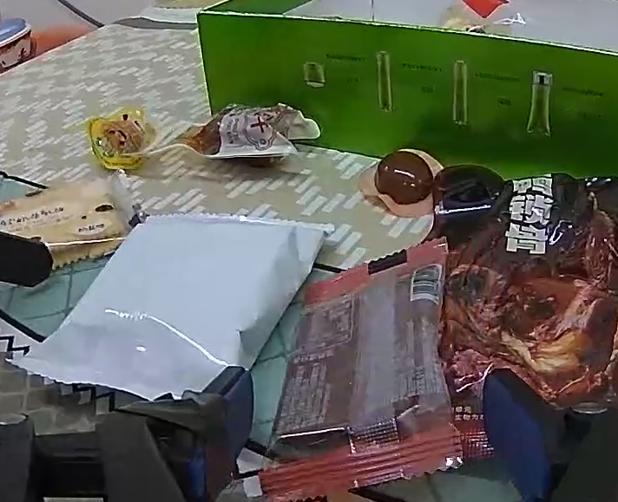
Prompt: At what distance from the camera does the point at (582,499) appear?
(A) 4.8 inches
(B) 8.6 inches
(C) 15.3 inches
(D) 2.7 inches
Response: D

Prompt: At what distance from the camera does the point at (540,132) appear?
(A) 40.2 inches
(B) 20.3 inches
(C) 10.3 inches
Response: C

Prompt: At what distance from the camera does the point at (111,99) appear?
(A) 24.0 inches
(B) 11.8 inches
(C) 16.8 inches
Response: C

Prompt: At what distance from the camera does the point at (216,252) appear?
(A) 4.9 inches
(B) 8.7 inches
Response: B

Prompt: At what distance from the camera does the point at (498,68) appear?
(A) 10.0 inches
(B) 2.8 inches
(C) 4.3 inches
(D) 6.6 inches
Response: A

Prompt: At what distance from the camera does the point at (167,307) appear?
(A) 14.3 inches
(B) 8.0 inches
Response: B

